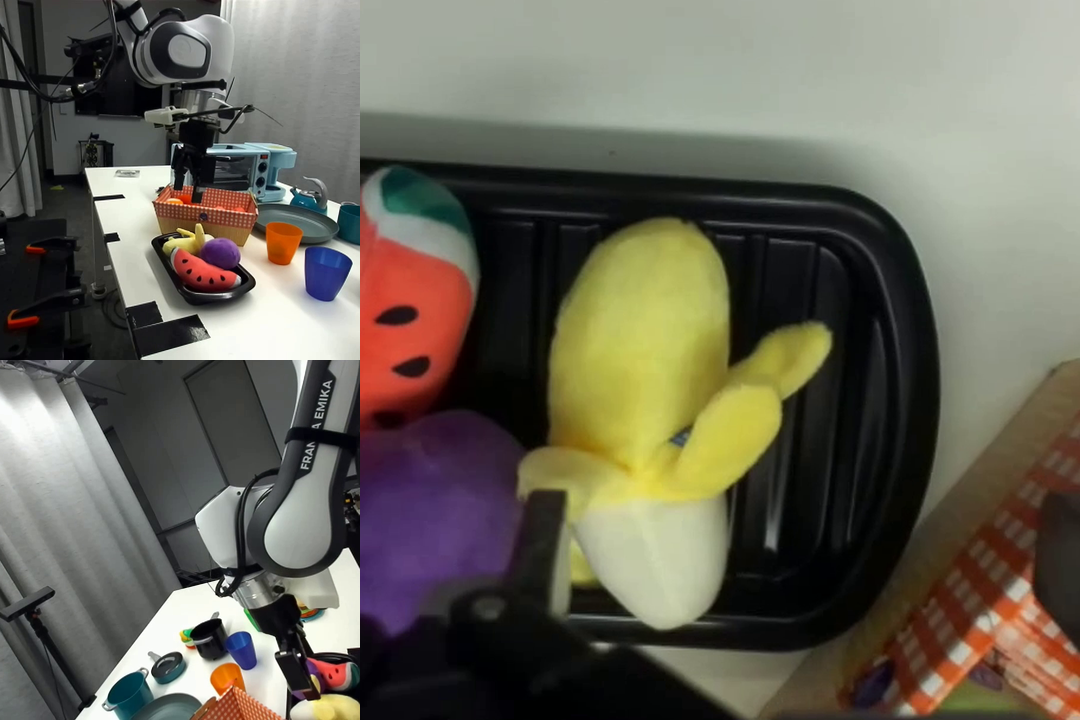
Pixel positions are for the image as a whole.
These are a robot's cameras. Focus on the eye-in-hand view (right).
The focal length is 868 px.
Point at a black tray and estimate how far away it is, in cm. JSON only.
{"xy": [917, 335], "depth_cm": 26.9}
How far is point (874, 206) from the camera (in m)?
0.26
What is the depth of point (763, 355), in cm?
26.2
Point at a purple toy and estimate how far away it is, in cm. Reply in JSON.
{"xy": [390, 513], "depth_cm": 23.5}
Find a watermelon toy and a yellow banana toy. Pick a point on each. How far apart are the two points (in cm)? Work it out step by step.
Watermelon toy: pixel (366, 348), depth ≈ 24.5 cm
Yellow banana toy: pixel (644, 348), depth ≈ 24.3 cm
Offset across the image ≈ 7.8 cm
Depth offset = 24.5 − 24.3 = 0.2 cm
Straight-line distance = √(offset across the image² + depth offset²) = √(7.8² + 0.2²) = 7.8 cm
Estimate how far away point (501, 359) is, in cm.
30.3
